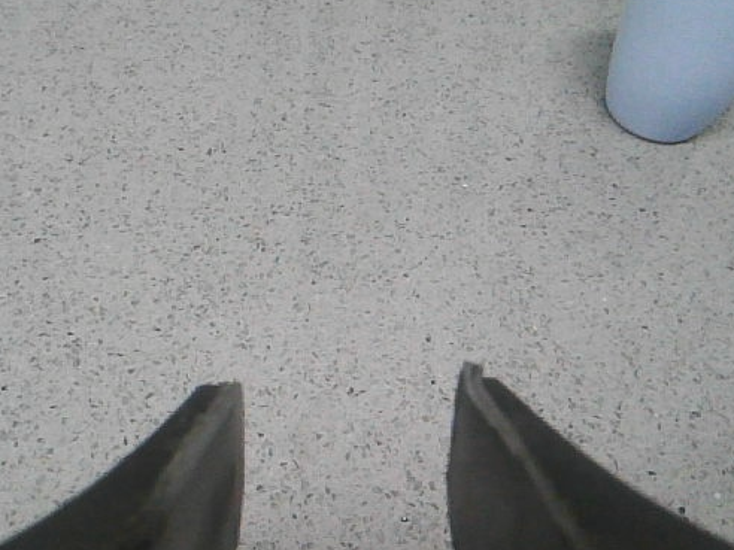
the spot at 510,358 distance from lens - 30.5 centimetres.
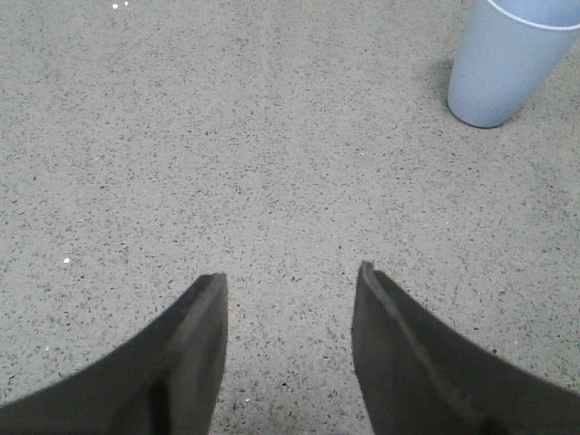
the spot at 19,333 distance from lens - 25.6 centimetres.
